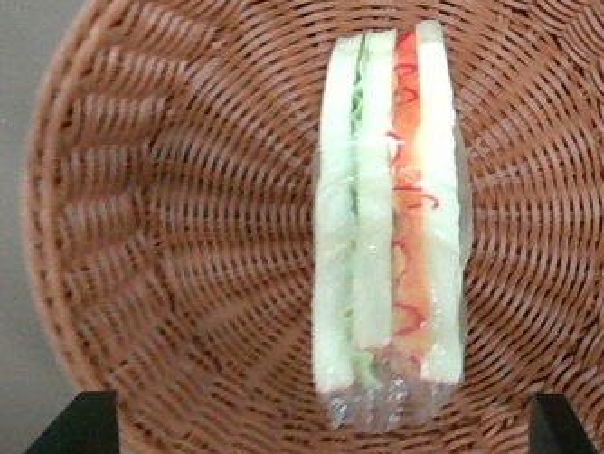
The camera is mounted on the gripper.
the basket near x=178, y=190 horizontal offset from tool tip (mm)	left 81
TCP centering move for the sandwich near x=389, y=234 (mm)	right 15 and up 23
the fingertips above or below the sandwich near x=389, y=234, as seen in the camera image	below
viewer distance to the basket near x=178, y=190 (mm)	326
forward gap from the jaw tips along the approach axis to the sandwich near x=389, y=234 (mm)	72
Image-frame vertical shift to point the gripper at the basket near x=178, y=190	up
